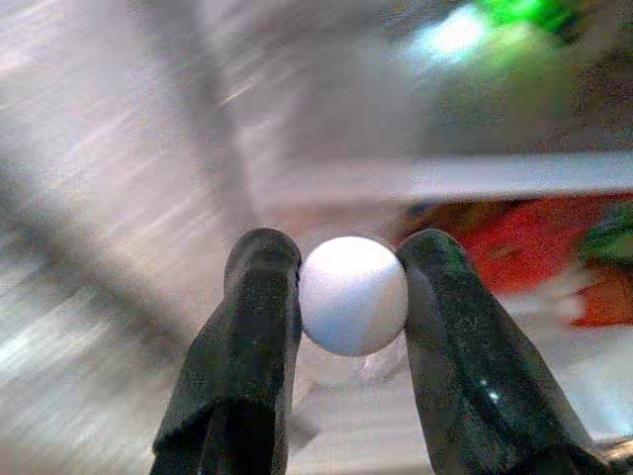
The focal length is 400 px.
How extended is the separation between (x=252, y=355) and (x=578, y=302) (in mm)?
525

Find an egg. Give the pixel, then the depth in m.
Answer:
(352,296), 0.087 m

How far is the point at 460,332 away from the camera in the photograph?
2.53 inches

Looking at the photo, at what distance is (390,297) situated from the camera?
88 millimetres

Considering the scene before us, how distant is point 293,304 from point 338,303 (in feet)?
0.04

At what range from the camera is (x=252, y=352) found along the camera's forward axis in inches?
2.39

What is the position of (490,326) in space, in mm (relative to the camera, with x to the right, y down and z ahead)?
(27, 14, 64)

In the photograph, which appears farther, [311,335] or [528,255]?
[528,255]

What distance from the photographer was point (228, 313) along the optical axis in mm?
68

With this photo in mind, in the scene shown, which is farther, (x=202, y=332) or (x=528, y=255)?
(x=528, y=255)

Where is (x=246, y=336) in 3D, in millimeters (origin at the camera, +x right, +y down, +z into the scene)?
(-12, 16, 63)

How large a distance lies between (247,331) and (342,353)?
28mm

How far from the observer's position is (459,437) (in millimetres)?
62

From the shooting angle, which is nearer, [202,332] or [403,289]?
[202,332]

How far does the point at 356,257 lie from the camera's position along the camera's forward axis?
0.295 ft

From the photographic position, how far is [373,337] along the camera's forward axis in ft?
0.28

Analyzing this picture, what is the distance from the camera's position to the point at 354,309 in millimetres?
87
